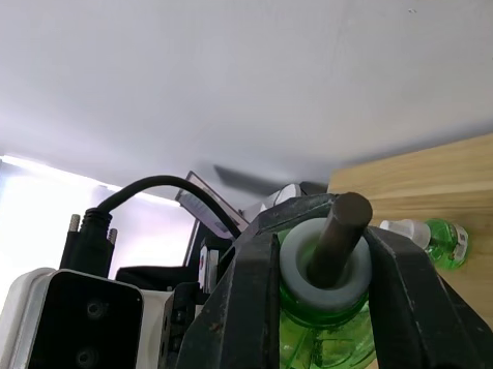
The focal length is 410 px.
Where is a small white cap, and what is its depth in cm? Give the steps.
Location: (415, 227)
Edge pixels: (393, 221), (430, 239)
Size in the image = √((430 - 393)² + (239 - 221)²) = 41 px
True size ≈ 3.6 cm
Distance from the camera = focal length × true size / size in the image = 410 × 3.6 / 41 = 36.0 cm
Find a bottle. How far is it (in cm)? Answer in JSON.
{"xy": [443, 240], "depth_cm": 35.6}
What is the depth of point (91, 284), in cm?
15.8
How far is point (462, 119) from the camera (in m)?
0.390
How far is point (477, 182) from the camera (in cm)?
37.6
